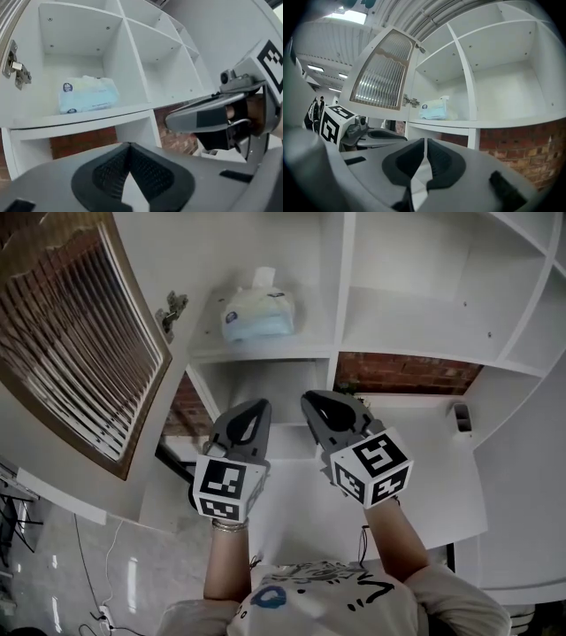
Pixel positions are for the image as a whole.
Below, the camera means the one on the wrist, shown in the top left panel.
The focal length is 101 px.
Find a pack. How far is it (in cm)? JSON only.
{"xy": [86, 94], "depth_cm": 19.7}
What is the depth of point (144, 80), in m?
0.258
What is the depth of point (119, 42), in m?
0.345
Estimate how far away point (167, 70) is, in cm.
64.0
